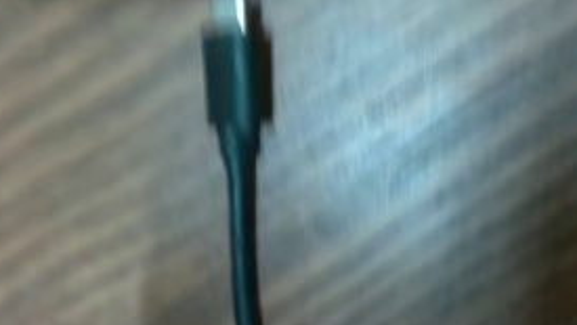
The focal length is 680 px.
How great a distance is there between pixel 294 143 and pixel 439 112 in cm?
2.9

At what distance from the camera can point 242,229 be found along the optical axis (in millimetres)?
138

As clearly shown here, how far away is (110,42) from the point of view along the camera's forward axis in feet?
0.48

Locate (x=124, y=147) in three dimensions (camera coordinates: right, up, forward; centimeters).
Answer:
(-3.5, 0.3, 14.7)

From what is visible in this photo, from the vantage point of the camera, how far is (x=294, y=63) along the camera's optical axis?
0.14 metres

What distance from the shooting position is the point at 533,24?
0.12 meters

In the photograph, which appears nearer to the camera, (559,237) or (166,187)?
(559,237)

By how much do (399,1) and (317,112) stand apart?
0.087 feet

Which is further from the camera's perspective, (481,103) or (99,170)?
(99,170)

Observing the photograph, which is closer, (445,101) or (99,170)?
(445,101)

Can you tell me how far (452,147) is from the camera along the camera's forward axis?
0.13m

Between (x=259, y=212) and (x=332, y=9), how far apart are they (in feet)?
0.14

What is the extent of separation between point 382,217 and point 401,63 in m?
0.03

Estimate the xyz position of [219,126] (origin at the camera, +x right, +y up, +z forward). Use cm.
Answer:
(-1.4, 0.7, 13.7)

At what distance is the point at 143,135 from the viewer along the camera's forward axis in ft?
0.48

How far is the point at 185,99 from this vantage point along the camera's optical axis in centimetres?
14.2

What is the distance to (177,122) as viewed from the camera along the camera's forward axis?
14.3cm

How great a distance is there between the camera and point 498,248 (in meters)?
0.12

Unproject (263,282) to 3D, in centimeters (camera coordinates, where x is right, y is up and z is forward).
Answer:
(-0.5, -2.4, 13.8)

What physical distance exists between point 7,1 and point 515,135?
0.11m
